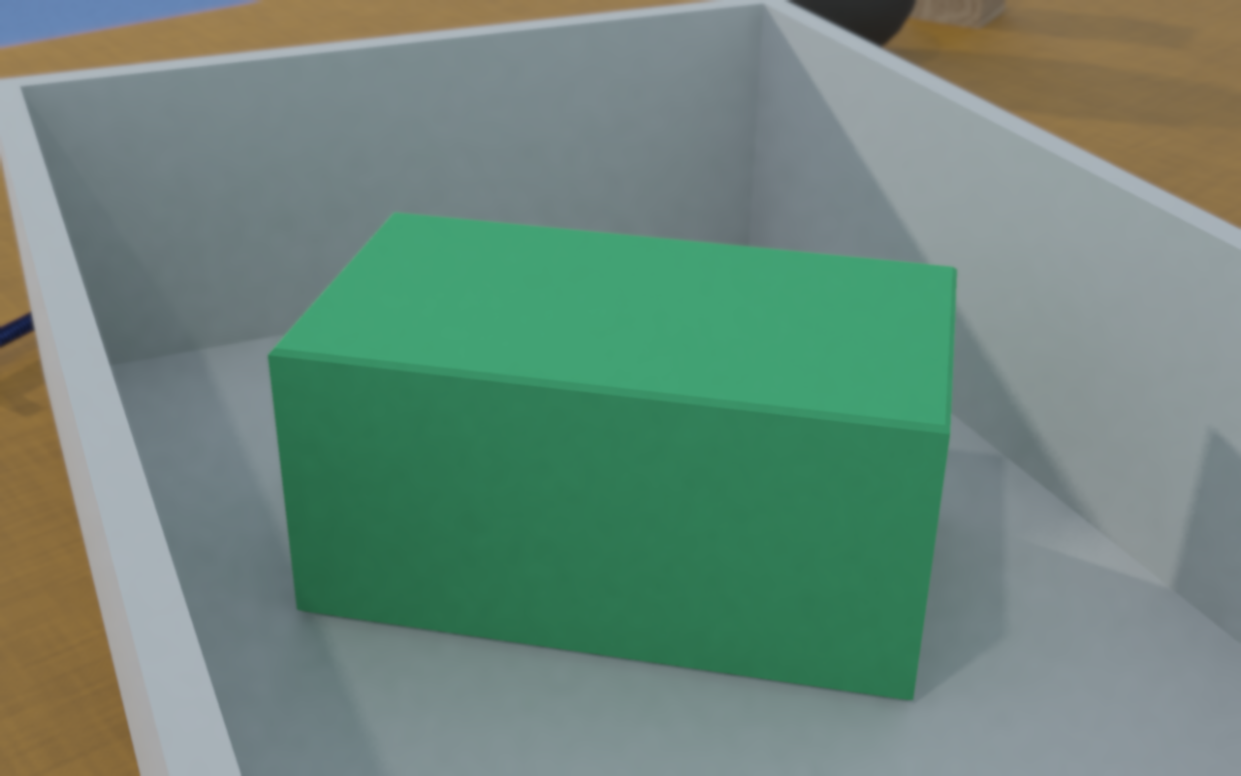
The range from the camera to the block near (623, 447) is 0.25 m.
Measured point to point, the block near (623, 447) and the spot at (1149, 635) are 0.11 m apart.
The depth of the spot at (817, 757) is 0.26 m.
